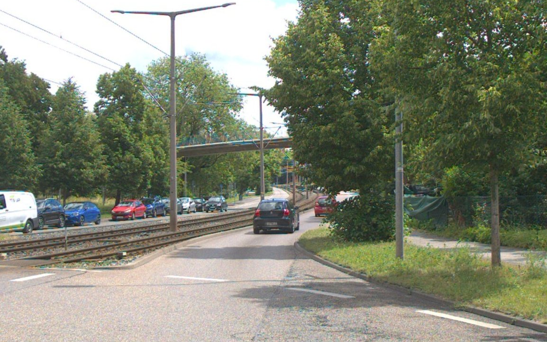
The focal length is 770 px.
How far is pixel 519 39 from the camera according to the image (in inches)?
519

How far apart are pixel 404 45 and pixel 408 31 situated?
0.32 metres

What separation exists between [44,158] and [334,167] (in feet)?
121

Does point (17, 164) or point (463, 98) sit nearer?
point (463, 98)

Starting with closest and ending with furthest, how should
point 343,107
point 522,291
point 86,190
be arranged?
point 522,291
point 343,107
point 86,190

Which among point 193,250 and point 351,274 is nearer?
point 351,274

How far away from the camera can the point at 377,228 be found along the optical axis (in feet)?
71.8

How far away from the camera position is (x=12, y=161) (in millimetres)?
45248

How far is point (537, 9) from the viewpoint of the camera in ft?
42.9

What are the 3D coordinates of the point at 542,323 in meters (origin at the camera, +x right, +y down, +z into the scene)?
(3.29, 1.77, 9.31)

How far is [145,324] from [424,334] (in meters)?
3.33

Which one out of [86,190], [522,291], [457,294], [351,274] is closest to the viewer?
[522,291]

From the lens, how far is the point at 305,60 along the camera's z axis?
22.2 metres

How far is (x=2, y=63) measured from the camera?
194ft

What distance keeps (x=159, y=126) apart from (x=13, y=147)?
106 ft

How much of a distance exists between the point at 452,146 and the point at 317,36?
9575 mm

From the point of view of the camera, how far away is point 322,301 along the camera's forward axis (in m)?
11.3

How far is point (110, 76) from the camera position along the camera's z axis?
6548cm

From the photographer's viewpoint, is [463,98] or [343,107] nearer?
[463,98]

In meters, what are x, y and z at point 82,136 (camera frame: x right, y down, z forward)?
(-13.61, -2.33, 54.46)

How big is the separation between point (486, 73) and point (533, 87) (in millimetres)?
814

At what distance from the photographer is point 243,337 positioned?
27.8 ft

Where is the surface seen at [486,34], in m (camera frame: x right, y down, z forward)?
(3.52, -2.14, 12.78)
